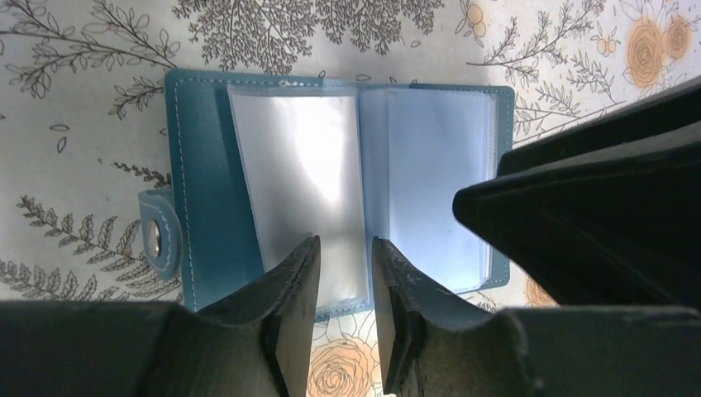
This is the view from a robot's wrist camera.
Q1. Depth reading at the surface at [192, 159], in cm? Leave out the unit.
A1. 12.7

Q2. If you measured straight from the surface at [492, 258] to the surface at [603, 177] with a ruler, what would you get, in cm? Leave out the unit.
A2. 10.6

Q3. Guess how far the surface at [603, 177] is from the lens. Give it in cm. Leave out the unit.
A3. 8.4

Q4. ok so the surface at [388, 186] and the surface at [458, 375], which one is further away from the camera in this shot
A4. surface at [388, 186]

